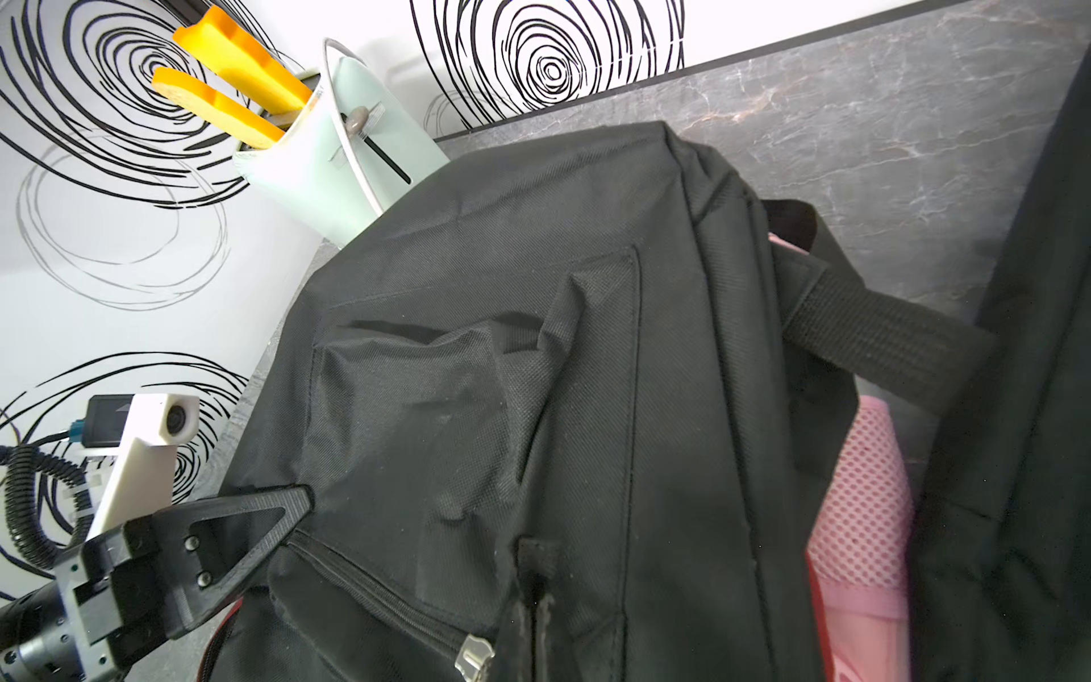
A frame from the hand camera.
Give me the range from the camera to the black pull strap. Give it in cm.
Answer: 12.1 cm
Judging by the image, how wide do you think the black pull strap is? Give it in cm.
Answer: 2.7 cm
